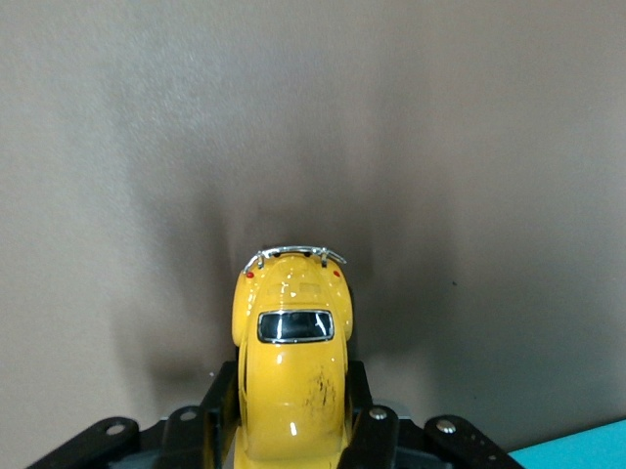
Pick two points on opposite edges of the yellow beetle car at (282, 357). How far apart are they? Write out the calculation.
Real size ~ 3.8 cm
Edge pixels: (238, 357), (346, 357)
Apparent size = 346 - 238 = 108 px
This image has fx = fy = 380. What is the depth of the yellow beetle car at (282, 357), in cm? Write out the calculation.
Distance from the camera = focal length * real size / apparent size = 380 * 3.8 / 108 = 13.4 cm
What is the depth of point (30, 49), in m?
0.13
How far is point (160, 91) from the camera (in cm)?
14.3
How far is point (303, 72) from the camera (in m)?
0.15
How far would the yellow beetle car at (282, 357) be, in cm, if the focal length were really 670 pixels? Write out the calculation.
Distance from the camera = focal length * real size / apparent size = 670 * 3.8 / 108 = 23.6 cm
